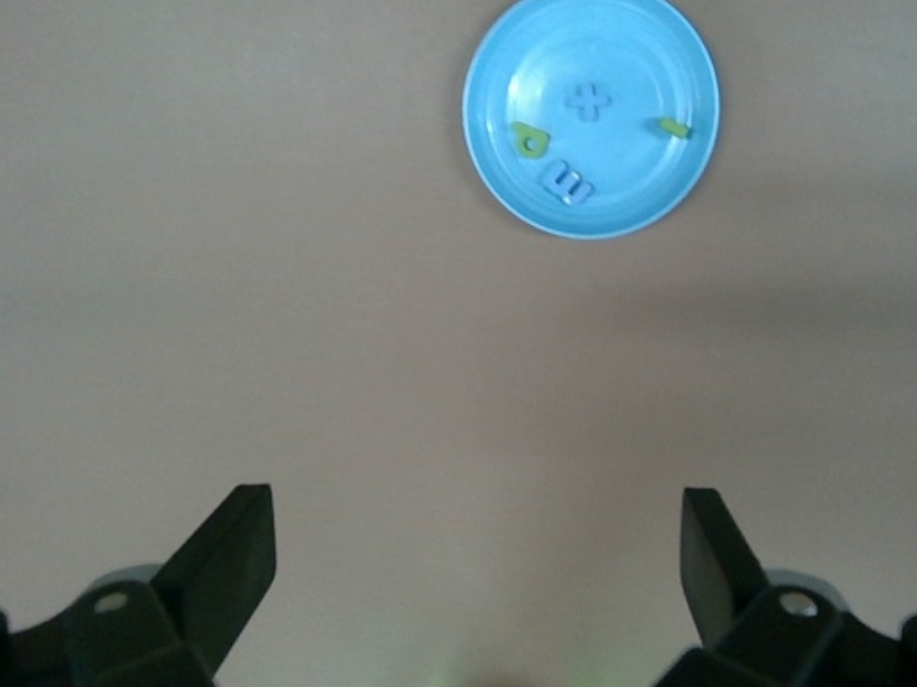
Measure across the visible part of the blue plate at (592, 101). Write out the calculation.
True size ≈ 20.1 cm
Edge pixels: (463, 109), (719, 109)
Apparent size = 719 - 463 = 256 px
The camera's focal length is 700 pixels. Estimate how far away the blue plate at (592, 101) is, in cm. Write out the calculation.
Depth = focal length * true size / apparent size = 700 * 20.1 / 256 = 55.0 cm
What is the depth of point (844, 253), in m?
0.581
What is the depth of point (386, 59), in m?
0.566
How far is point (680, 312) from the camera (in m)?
0.598
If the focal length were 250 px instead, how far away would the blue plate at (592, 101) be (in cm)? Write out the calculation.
Depth = focal length * true size / apparent size = 250 * 20.1 / 256 = 19.6 cm
